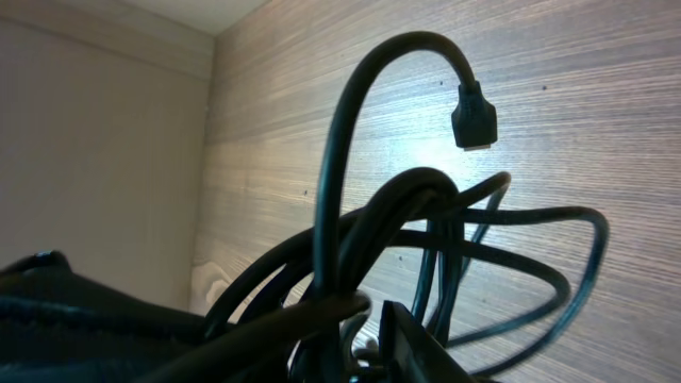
depth of pixel (306, 33)
Close to 56.8 centimetres.
what's the real distance pixel (635, 50) to pixel (306, 33)
Somewhere around 44.5 centimetres.
Pixel (512, 287) and pixel (662, 85): distance?
My estimate is 18.5 centimetres.
